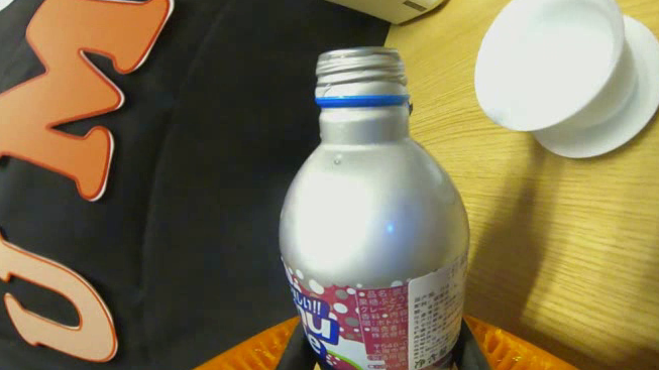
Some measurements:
At what distance from the camera does the spot at (168, 79) appear, in millimeters? Leave out the unit. 425
Looking at this photo, what's the depth of the spot at (157, 163), in millimeters? Leave out the unit. 435
Does the spot at (301, 255) appear deeper in the image than the spot at (210, 251)? True or false? False
Need the closer of the spot at (374, 92) and the spot at (165, 24) to the camera. spot at (374, 92)
How far does the spot at (336, 70) lie from the point of view of this shot, in millimeters? Leave out the unit. 85
Give the 3D distance separating the spot at (374, 92) and the spot at (165, 24). [millimeters] Leave out the unit. 496
